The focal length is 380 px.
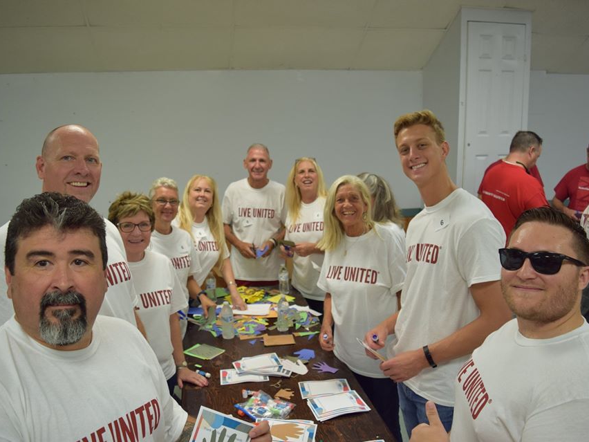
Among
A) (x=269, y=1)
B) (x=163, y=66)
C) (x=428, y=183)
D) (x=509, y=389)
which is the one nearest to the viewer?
(x=509, y=389)

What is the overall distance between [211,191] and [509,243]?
98.4 inches

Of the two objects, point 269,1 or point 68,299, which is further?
point 269,1

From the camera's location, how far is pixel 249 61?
4537mm

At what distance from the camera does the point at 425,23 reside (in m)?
4.13

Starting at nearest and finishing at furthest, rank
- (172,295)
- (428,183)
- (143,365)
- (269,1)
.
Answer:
(143,365)
(428,183)
(172,295)
(269,1)

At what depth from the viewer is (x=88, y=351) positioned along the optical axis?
3.50 ft

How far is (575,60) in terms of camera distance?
4.98 m

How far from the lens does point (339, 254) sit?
233cm

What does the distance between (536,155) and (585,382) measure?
3273 millimetres

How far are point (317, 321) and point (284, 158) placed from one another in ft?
8.82

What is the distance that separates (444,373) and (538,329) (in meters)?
0.74

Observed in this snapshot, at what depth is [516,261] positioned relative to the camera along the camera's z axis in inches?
41.7

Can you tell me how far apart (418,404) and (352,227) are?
100cm

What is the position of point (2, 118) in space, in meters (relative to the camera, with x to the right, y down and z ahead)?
(-3.37, -1.18, 4.40)

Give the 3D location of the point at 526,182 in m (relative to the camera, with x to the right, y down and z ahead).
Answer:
(2.00, -0.33, 3.27)

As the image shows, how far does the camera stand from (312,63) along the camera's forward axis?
15.3 ft

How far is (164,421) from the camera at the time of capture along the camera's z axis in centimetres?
130

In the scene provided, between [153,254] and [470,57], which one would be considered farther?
[470,57]

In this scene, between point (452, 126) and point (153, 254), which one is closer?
point (153, 254)

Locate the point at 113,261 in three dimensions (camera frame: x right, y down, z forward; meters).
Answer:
(-0.77, 0.17, 1.62)

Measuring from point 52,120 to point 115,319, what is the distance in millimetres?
4202

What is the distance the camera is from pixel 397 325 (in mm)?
1878
